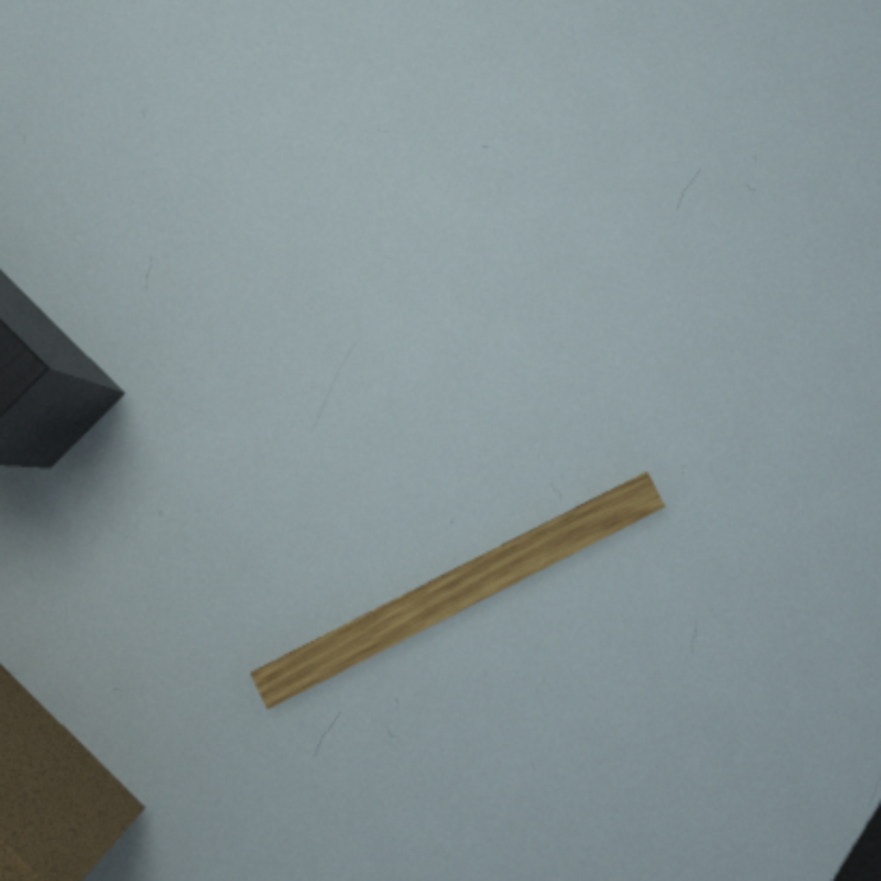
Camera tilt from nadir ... 3°
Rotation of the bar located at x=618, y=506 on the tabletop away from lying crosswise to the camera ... 27°
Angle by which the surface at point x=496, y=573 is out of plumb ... 90°
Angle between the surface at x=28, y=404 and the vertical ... 1°
